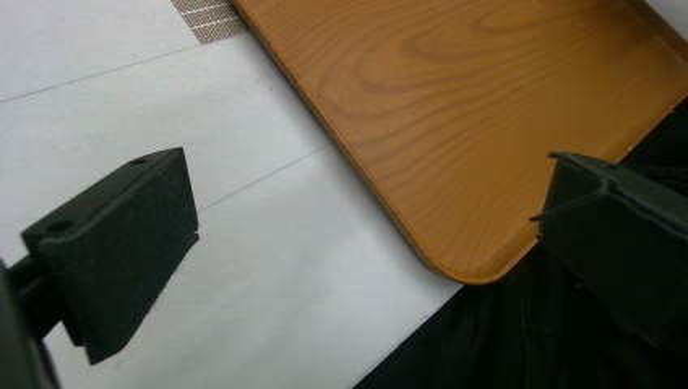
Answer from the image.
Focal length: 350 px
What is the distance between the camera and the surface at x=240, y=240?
16.9 cm.
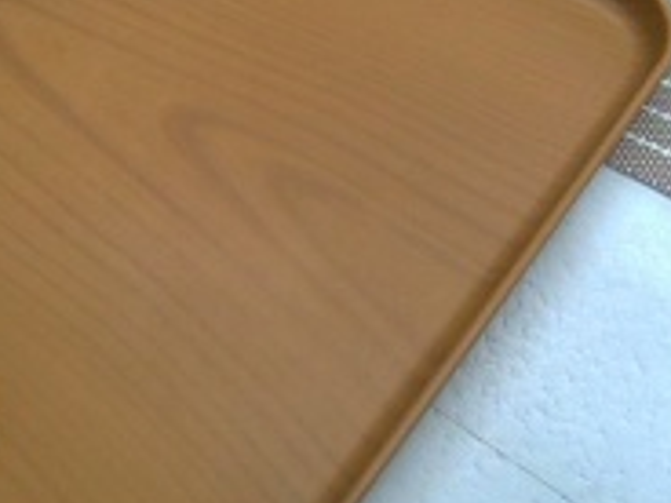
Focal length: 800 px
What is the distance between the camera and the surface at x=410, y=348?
19.9 cm.
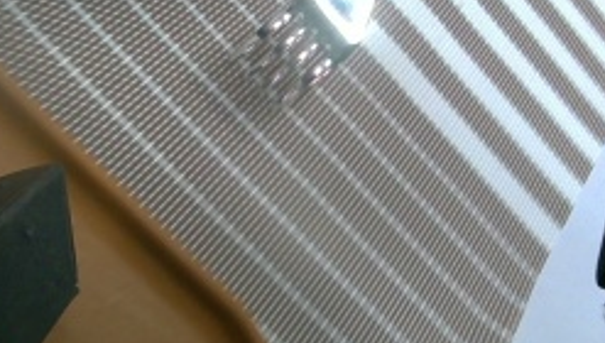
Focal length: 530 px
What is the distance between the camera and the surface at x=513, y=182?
18.9 cm.
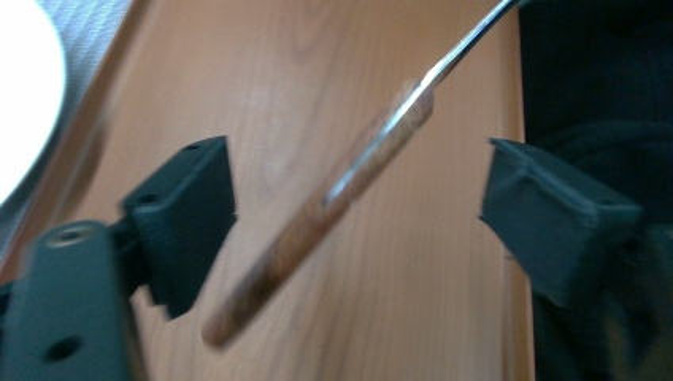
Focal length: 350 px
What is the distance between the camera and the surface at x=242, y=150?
20.8 cm.
